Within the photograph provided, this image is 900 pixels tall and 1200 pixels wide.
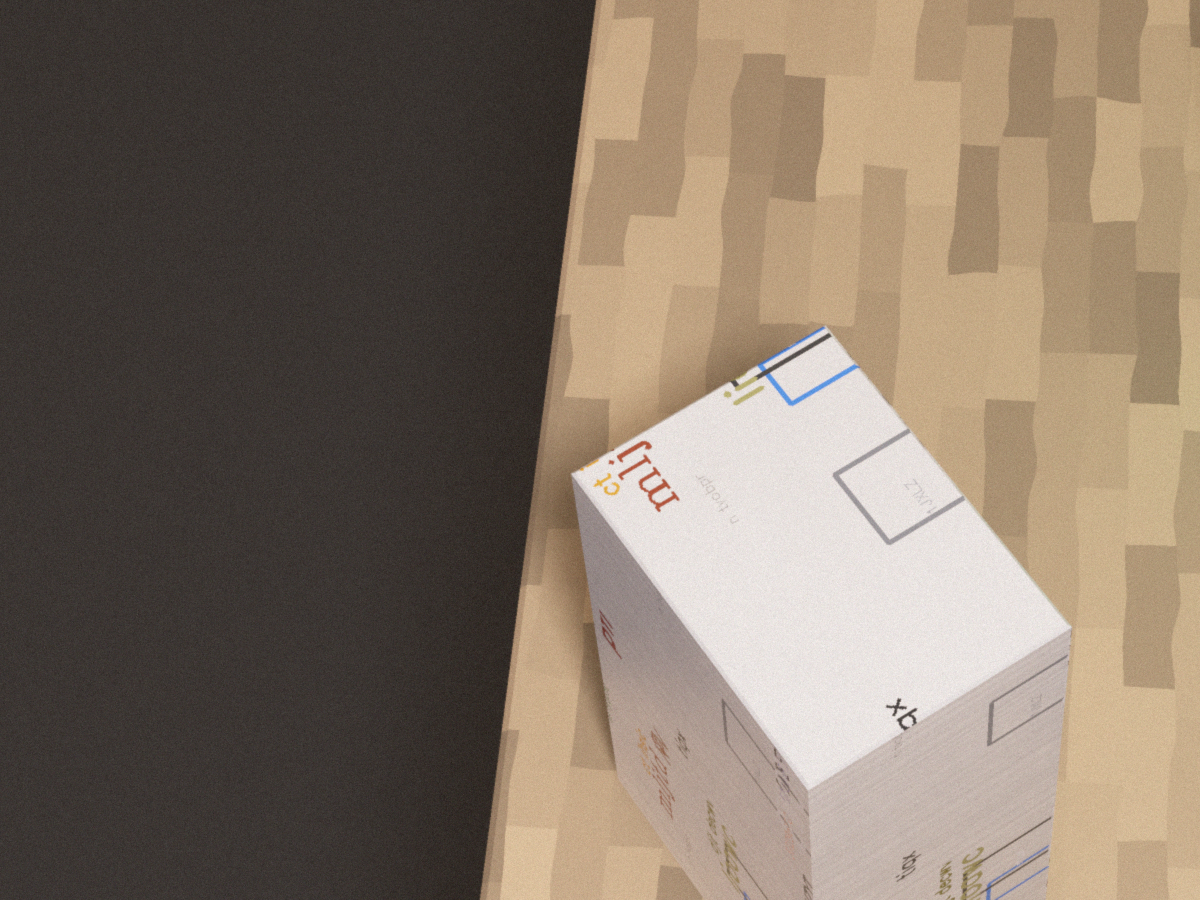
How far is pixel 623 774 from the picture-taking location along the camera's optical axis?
3.005 ft

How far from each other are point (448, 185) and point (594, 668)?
3.081 feet

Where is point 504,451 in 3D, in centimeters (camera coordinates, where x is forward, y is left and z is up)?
(177.3, 4.8, -0.1)

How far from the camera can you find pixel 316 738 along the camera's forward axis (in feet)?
5.57

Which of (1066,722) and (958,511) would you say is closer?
(958,511)

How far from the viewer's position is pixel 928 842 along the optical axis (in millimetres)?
809

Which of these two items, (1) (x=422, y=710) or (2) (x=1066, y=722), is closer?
(2) (x=1066, y=722)

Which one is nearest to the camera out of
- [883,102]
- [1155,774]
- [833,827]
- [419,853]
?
[833,827]

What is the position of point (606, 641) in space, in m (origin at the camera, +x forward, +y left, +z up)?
(0.849, -0.002, -0.046)

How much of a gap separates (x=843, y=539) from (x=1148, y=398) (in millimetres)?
225

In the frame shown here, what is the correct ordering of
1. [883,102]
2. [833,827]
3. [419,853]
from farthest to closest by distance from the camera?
[419,853]
[883,102]
[833,827]

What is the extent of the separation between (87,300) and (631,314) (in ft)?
2.90

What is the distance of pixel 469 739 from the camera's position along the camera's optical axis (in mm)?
1692

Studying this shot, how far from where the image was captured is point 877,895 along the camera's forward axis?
81.6cm

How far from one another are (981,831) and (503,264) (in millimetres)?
1033

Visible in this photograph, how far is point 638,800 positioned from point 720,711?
142 millimetres

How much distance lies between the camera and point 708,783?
2.721 ft

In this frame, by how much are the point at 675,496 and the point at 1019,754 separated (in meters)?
0.10

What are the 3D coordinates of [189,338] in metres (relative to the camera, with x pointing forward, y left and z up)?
(1.821, 0.212, 0.058)

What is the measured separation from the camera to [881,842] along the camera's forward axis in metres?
0.79

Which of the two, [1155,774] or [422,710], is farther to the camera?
[422,710]

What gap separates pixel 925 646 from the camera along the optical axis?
0.76m

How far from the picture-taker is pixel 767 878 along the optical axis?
2.709 ft
